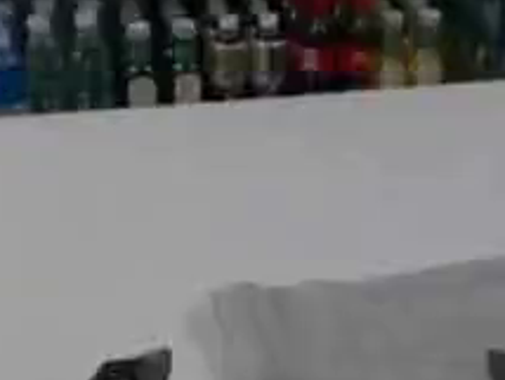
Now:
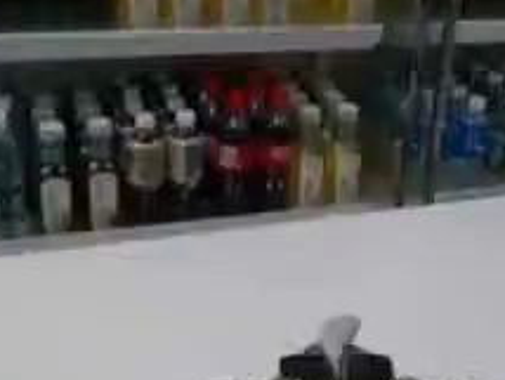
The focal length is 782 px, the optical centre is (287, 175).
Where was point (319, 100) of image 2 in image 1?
[402, 6]
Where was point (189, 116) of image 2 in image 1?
[272, 20]
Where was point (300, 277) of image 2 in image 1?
[393, 136]
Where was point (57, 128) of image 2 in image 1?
[144, 28]
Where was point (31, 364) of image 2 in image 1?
[144, 197]
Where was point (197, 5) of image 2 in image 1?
out of view
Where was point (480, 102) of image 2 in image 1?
out of view
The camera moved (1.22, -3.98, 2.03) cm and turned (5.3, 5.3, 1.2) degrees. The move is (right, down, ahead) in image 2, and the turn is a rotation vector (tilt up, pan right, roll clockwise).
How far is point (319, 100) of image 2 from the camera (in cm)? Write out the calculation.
Match in image 1: (402, 6)
Lens distortion: small
Without the rotation = (402, 6) rotated by (-5.3, -5.3, -1.2) degrees = (325, 80)
Shift in y = 80 − 100 = -20 px
Pixels from centre = 80 − 175 = -95 px
Depth = (focal length × move down − pixels from centre × move ahead) ÷ shift = (782 × (-3.98) − (-95) × 2.03) ÷ (-20) = (-3112.36 − (-192.85)) ÷ (-20) = -2919.51 ÷ (-20) = 146.0 cm
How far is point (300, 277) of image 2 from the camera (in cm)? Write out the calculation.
Match in image 1: (393, 136)
Lens distortion: small
Without the rotation = (393, 136) rotated by (-5.3, -5.3, -1.2) degrees = (320, 207)
Shift in y = 207 − 277 = -70 px
Pixels from centre = 207 − 175 = 32 px
Depth = (focal length × move down − pixels from centre × move ahead) ÷ shift = (782 × (-3.98) − 32 × 2.03) ÷ (-70) = (-3112.36 − 64.96) ÷ (-70) = -3177.32 ÷ (-70) = 45.4 cm
